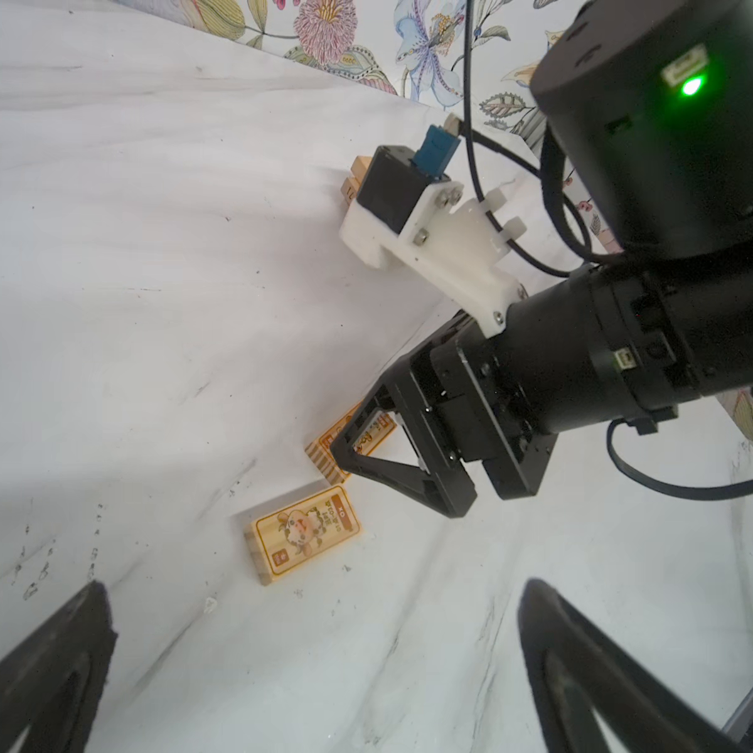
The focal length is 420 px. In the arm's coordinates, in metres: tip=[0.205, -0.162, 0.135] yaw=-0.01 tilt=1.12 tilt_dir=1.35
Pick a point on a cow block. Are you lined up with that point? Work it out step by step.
Cow block: pixel (302, 535)
Where the gripper would land, going straight down: (197, 649)
Offset right in the picture ≈ 0.045 m
Offset up in the picture ≈ 0.047 m
Picture right, in the arm's axes = (cos(yaw), sin(yaw)) = (cos(-0.01), sin(-0.01)) = (1.000, -0.010)
Picture up, in the arm's axes = (-sin(yaw), cos(yaw)) = (0.010, 1.000)
Move = offset right × picture right + offset up × picture up = 0.045 × (1.000, -0.010) + 0.047 × (0.010, 1.000) = (0.045, 0.047) m
New position = tip + move = (0.205, -0.162) + (0.045, 0.047) = (0.250, -0.115) m
Length of the move = √(0.045² + 0.047²) = 0.065 m
Lined up (within 0.02 m)? 0.065 ≥ 0.02, so no
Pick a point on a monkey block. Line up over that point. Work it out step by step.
Monkey block: pixel (325, 456)
Where the gripper would land, going straight down: (197, 649)
Offset right in the picture ≈ 0.059 m
Offset up in the picture ≈ 0.092 m
Picture right, in the arm's axes = (cos(yaw), sin(yaw)) = (cos(-0.01), sin(-0.01)) = (1.000, -0.010)
Picture up, in the arm's axes = (-sin(yaw), cos(yaw)) = (0.010, 1.000)
Move = offset right × picture right + offset up × picture up = 0.059 × (1.000, -0.010) + 0.092 × (0.010, 1.000) = (0.060, 0.091) m
New position = tip + move = (0.205, -0.162) + (0.060, 0.091) = (0.265, -0.071) m
Length of the move = √(0.060² + 0.091²) = 0.109 m
Lined up to begin with (within 0.02 m)? 0.109 ≥ 0.02, so no
